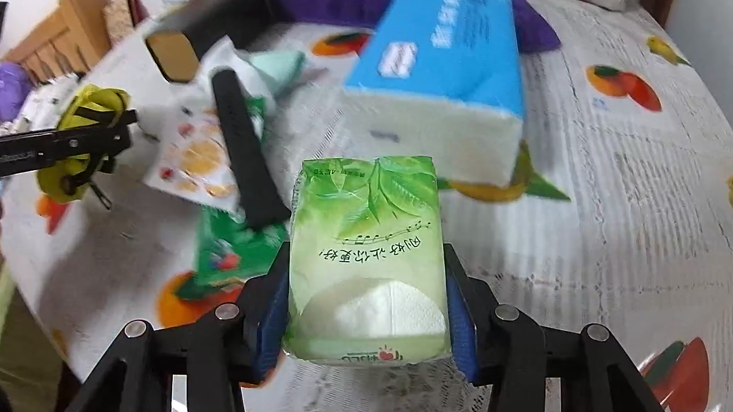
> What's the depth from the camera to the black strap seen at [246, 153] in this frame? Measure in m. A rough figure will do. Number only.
0.18
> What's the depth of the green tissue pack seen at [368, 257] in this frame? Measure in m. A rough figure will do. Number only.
0.10
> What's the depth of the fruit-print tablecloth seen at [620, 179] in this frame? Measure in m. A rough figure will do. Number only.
0.16
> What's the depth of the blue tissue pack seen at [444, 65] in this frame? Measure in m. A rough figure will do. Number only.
0.15
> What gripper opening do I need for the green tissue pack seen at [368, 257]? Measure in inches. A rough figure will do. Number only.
2
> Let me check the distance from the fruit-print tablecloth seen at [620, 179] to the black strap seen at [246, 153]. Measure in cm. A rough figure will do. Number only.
23
